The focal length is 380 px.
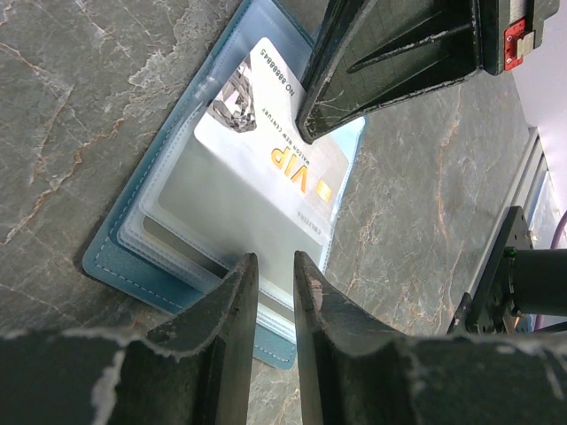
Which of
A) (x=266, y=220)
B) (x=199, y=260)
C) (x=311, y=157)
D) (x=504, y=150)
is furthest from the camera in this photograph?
(x=504, y=150)

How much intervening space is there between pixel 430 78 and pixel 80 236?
0.153 meters

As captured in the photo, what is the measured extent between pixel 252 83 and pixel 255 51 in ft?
0.046

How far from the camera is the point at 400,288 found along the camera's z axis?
25.6cm

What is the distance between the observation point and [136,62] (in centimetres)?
14.2

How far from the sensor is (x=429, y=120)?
315 millimetres

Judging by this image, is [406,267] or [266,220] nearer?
[266,220]

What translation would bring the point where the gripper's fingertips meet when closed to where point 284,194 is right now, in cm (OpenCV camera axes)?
(0.5, -2.7, 2.3)

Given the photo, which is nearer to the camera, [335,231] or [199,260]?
[199,260]

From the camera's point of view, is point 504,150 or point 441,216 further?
point 504,150

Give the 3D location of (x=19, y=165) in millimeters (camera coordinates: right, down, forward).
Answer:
(-79, -14, 113)

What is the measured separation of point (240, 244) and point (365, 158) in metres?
0.123

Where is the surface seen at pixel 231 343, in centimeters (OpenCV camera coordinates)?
(-1.1, 2.8, 8.2)

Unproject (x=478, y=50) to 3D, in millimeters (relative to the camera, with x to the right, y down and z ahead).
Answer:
(78, -65, 154)

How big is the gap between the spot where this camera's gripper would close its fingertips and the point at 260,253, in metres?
0.012

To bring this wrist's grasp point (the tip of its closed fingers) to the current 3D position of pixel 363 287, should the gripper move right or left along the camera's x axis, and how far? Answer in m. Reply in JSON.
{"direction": "right", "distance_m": 0.052}

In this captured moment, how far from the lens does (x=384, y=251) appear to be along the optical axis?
0.247 m

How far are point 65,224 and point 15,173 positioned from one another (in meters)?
0.020

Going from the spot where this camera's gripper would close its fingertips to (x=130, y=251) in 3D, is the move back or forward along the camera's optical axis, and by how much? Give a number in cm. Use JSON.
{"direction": "back", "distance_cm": 2.0}

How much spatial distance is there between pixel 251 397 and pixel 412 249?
16.1cm

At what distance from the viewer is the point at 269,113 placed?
16.7 cm

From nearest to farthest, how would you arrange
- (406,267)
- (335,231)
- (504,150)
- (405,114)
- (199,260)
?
(199,260)
(335,231)
(406,267)
(405,114)
(504,150)

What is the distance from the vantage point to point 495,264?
36.6cm

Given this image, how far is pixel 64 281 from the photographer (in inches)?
4.64

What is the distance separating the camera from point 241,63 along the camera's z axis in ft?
0.520

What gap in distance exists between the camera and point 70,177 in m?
0.122

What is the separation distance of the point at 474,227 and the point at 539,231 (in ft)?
0.720
